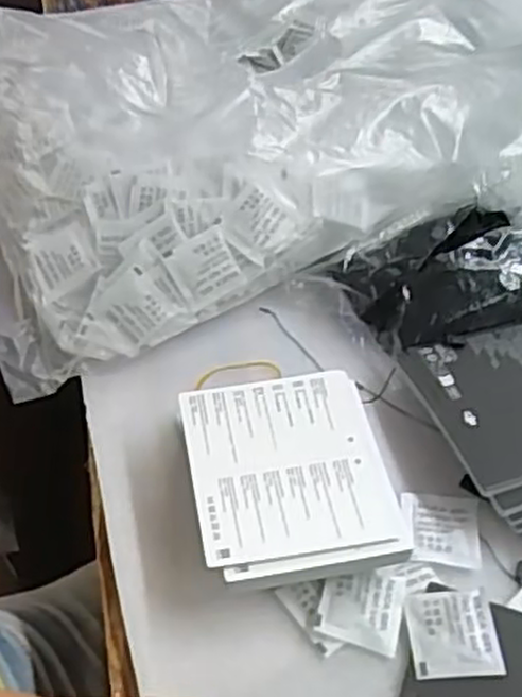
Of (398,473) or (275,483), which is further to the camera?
(398,473)

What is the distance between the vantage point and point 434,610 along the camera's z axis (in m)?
0.397

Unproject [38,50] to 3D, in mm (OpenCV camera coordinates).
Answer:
(-164, -220, 577)

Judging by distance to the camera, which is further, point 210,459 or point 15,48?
point 15,48

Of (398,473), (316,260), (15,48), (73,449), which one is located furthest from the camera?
(73,449)

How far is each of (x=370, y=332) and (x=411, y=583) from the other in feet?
0.537

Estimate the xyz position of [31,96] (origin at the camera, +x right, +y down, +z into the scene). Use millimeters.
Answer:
(-165, -181, 560)

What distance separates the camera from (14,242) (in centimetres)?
51.9

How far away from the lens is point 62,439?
2.269 ft

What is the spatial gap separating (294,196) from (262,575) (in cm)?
24.0

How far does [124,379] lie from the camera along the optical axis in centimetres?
49.2

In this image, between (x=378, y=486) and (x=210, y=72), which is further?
(x=210, y=72)

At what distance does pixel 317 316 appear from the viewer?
52.3 cm

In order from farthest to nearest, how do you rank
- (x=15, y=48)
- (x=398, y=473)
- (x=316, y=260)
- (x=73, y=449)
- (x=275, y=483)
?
(x=73, y=449) → (x=15, y=48) → (x=316, y=260) → (x=398, y=473) → (x=275, y=483)

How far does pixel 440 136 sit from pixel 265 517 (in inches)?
11.54

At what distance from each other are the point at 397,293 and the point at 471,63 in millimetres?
214

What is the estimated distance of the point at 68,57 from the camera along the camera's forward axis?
22.20 inches

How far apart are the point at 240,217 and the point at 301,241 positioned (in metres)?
0.042

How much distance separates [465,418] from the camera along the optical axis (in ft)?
1.452

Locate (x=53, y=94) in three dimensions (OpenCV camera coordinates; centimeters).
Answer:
(-14.4, -17.6, 54.2)

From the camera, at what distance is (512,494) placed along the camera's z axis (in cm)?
41.9

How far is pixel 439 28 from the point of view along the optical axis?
63.9 cm

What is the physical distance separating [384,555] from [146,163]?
27.6cm
